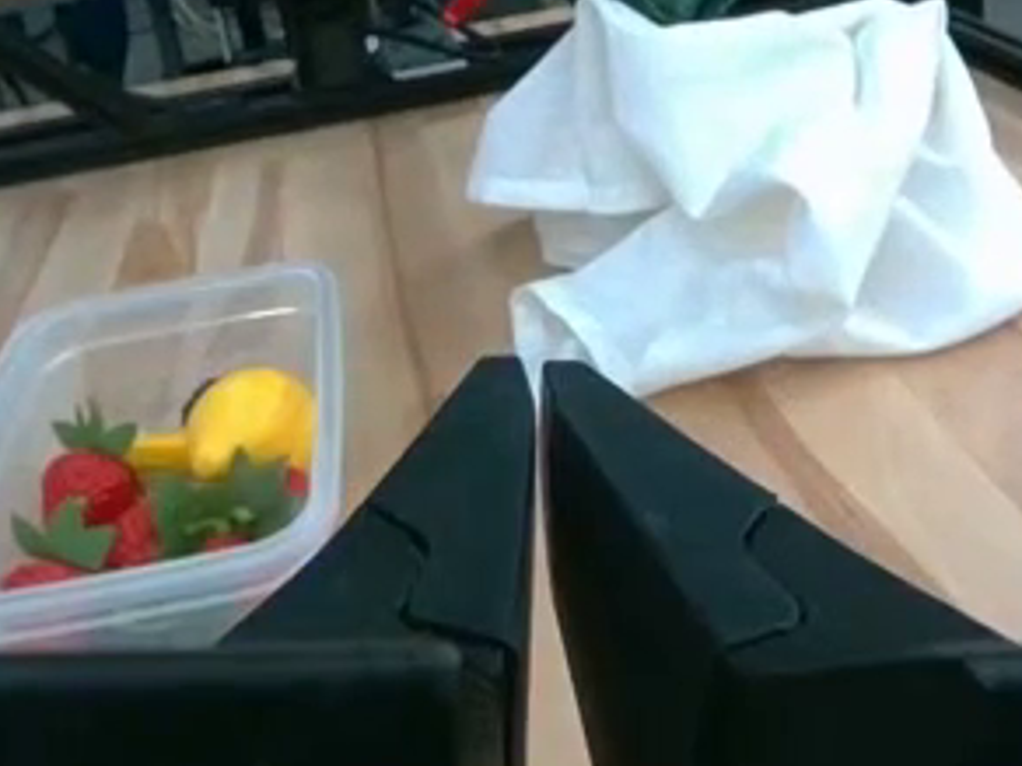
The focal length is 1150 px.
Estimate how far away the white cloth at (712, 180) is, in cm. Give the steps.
Real size ≈ 17.8 cm
Endpoints: (525, 209), (989, 139)
Size in the image = √((989 − 525)² + (209 − 139)²) = 469 px
Depth = focal length × real size / size in the image = 1150 × 17.8 / 469 = 43.6 cm
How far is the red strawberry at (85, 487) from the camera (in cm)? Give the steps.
Real size ≈ 3.1 cm
Endpoints: (43, 487), (138, 487)
Size in the image = 138 − 43 = 95 px
Depth = focal length × real size / size in the image = 1150 × 3.1 / 95 = 37.5 cm
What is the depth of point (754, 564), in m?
0.068
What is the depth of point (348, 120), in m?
0.726
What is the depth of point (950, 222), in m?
0.411
